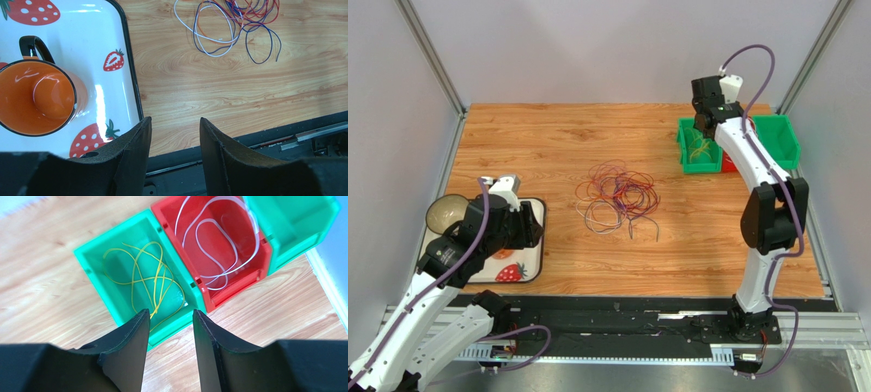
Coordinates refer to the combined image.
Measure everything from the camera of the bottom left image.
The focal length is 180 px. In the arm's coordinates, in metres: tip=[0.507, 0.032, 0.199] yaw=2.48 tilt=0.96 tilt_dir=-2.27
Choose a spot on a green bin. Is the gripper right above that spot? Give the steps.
Green bin: pixel (114, 230)
Going straight down, the gripper lands at: (168, 309)
Offset right in the image: about -0.073 m
Offset up in the image: about 0.109 m
Image right, in the arm's axes = (cos(yaw), sin(yaw)) = (cos(2.48), sin(2.48)) = (-0.789, 0.614)
Image up, in the arm's axes = (-sin(yaw), cos(yaw)) = (-0.614, -0.789)
Move = offset right * image right + offset up * image up = -0.073 * (-0.789, 0.614) + 0.109 * (-0.614, -0.789) = (-0.009, -0.131) m
New position = tip + move = (0.507, 0.032) + (-0.009, -0.131) = (0.498, -0.099) m
Distance to move = sqrt((-0.009)^2 + (-0.131)^2) = 0.131 m
Lined up (within 0.02 m)? 0.131 >= 0.02, so no
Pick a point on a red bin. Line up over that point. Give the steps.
Red bin: pixel (239, 282)
Going straight down, the gripper lands at: (168, 309)
Offset right in the image: about 0.113 m
Offset up in the image: about 0.044 m
Image right, in the arm's axes = (cos(yaw), sin(yaw)) = (cos(2.48), sin(2.48)) = (-0.789, 0.614)
Image up, in the arm's axes = (-sin(yaw), cos(yaw)) = (-0.614, -0.789)
Move = offset right * image right + offset up * image up = 0.113 * (-0.789, 0.614) + 0.044 * (-0.614, -0.789) = (-0.116, 0.035) m
New position = tip + move = (0.507, 0.032) + (-0.116, 0.035) = (0.391, 0.067) m
Distance to move = sqrt((-0.116)^2 + 0.035^2) = 0.121 m
Lined up before the move (within 0.02 m)? 0.121 >= 0.02, so no
